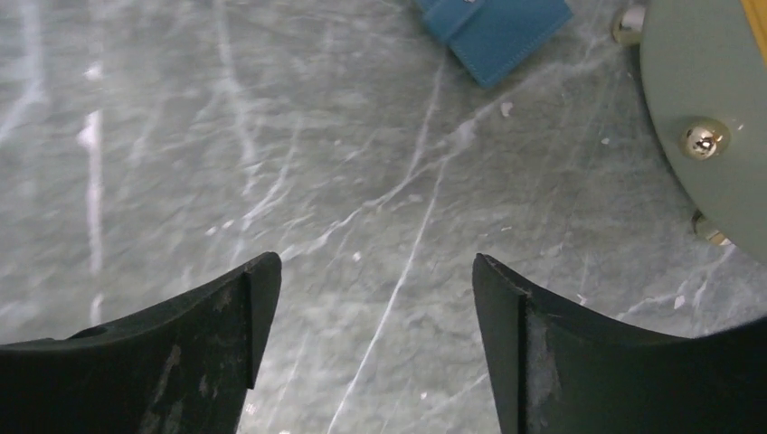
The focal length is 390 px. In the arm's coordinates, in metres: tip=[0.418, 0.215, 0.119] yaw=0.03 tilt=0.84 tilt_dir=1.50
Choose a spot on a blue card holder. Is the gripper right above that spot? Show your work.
Blue card holder: at (494, 31)
Going straight down, the gripper lands at: (365, 237)
Offset right in the picture ≈ 0.081 m
Offset up in the picture ≈ 0.131 m
Picture right, in the arm's axes = (cos(yaw), sin(yaw)) = (cos(0.03), sin(0.03)) = (1.000, 0.030)
Picture up, in the arm's axes = (-sin(yaw), cos(yaw)) = (-0.030, 1.000)
Move = offset right × picture right + offset up × picture up = 0.081 × (1.000, 0.030) + 0.131 × (-0.030, 1.000) = (0.077, 0.133) m
New position = tip + move = (0.418, 0.215) + (0.077, 0.133) = (0.495, 0.348) m
Length of the move = √(0.077² + 0.133²) = 0.154 m
Lined up (within 0.02 m)? 0.154 ≥ 0.02, so no
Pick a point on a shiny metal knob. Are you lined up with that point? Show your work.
Shiny metal knob: at (704, 142)
Going straight down, the gripper lands at: (365, 237)
Offset right in the picture ≈ 0.188 m
Offset up in the picture ≈ 0.056 m
Picture right, in the arm's axes = (cos(yaw), sin(yaw)) = (cos(0.03), sin(0.03)) = (1.000, 0.030)
Picture up, in the arm's axes = (-sin(yaw), cos(yaw)) = (-0.030, 1.000)
Move = offset right × picture right + offset up × picture up = 0.188 × (1.000, 0.030) + 0.056 × (-0.030, 1.000) = (0.186, 0.062) m
New position = tip + move = (0.418, 0.215) + (0.186, 0.062) = (0.604, 0.277) m
Length of the move = √(0.186² + 0.062²) = 0.196 m
Lined up (within 0.02 m)? 0.196 ≥ 0.02, so no
